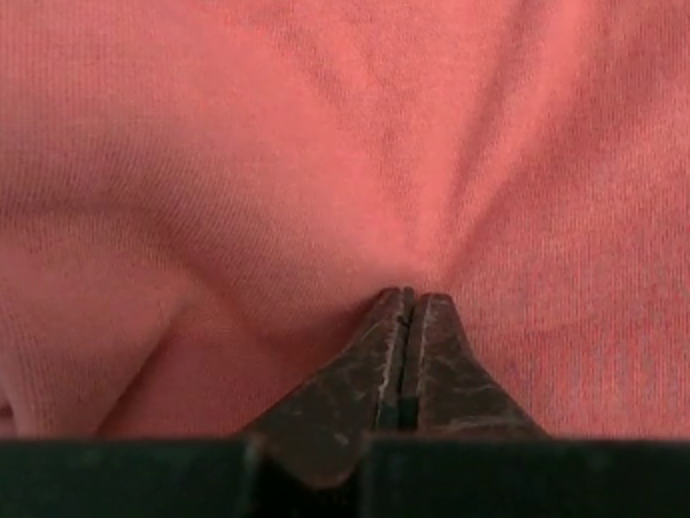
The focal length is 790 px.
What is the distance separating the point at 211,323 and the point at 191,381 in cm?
1.1

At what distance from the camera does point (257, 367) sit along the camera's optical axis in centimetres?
14.2

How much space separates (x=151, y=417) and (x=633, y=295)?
3.53 inches

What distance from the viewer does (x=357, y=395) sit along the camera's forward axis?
95 mm

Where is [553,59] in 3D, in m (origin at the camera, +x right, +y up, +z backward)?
(0.040, 0.038, -0.145)

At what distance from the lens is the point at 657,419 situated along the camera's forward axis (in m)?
0.141

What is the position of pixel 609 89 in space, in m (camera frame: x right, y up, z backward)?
(0.051, 0.033, -0.146)

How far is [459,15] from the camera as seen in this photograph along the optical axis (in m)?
0.143

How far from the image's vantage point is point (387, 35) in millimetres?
142

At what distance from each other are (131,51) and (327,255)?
4.6 cm

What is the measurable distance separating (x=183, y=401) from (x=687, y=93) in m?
0.110

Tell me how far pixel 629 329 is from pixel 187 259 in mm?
81

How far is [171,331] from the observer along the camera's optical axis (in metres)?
0.143

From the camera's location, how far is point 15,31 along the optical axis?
129mm

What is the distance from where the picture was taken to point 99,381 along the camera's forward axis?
0.450ft

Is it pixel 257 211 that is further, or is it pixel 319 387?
pixel 257 211

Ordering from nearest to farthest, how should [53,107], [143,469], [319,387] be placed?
[143,469]
[319,387]
[53,107]

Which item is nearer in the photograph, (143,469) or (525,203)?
(143,469)

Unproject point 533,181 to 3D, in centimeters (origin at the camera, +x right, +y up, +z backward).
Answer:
(3.5, 1.5, -14.4)

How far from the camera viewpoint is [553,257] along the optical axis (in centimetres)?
14.3

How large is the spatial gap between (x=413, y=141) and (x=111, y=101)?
51 millimetres

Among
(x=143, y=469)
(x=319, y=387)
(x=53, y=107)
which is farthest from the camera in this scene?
(x=53, y=107)
